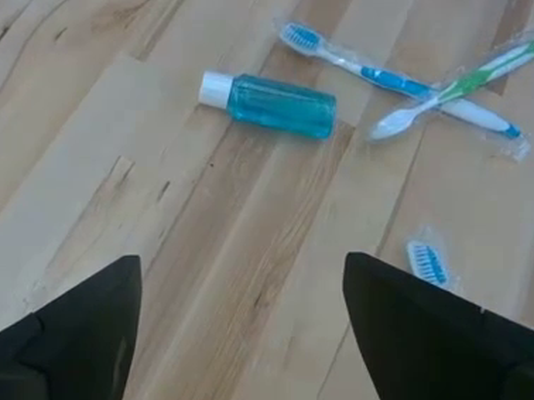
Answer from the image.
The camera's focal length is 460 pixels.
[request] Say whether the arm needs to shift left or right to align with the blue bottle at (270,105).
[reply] right
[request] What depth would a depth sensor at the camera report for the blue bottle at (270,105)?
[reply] 30.1 centimeters
